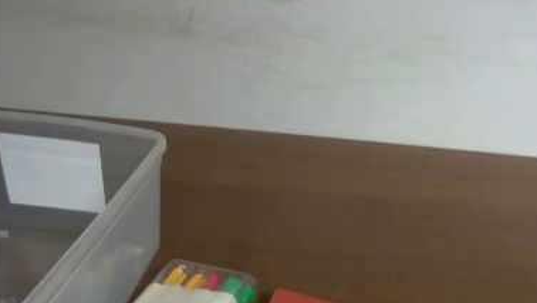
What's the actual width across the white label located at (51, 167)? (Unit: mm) 81 mm
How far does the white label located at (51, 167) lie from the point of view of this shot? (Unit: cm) 36.5 cm
